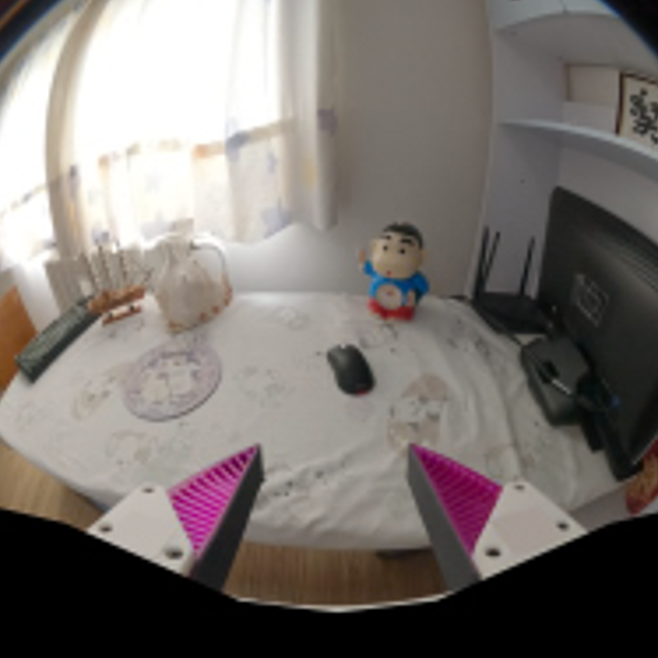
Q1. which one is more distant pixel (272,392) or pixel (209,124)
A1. pixel (209,124)

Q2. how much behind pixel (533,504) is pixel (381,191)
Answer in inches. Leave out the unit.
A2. 31.2

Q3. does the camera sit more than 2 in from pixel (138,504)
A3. yep

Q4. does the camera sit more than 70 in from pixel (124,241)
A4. nope

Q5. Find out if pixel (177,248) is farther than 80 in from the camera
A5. nope

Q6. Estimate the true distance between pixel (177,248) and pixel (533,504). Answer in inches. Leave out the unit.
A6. 41.2

